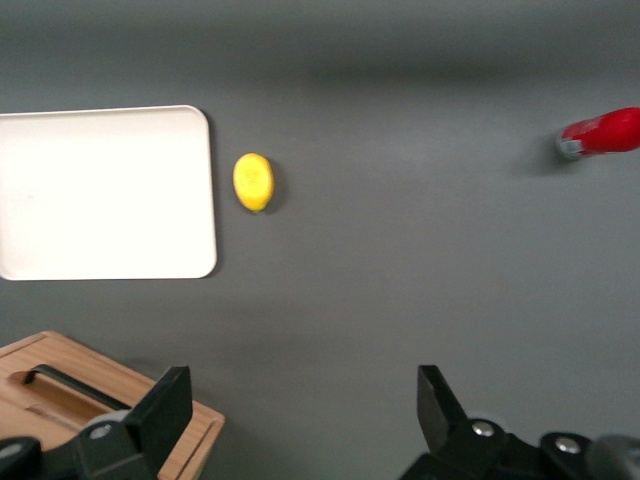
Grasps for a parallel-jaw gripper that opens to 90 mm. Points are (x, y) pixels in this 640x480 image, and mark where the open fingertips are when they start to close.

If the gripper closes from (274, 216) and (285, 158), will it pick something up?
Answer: No

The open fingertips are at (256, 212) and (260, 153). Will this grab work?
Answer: Yes

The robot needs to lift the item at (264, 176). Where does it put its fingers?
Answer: [[233, 183], [281, 182]]

